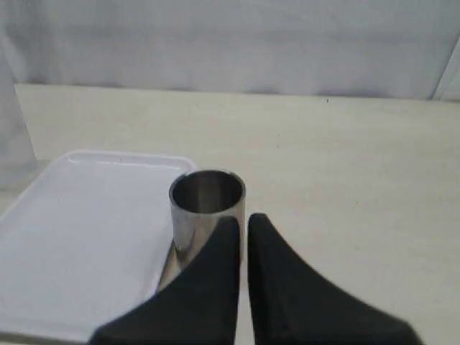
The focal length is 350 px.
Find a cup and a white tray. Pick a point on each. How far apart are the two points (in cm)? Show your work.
Cup: pixel (203, 195), depth ~ 37.2 cm
White tray: pixel (87, 233), depth ~ 38.2 cm
Offset across the image ~ 13.2 cm
Depth offset = 38.2 - 37.2 = 1.0 cm
Distance = sqrt(offset across the image**2 + depth offset**2) = sqrt(13.2**2 + 1.0**2) = 13.2 cm
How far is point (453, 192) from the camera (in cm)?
45.0
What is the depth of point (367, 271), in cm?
34.4
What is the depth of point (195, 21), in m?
0.63
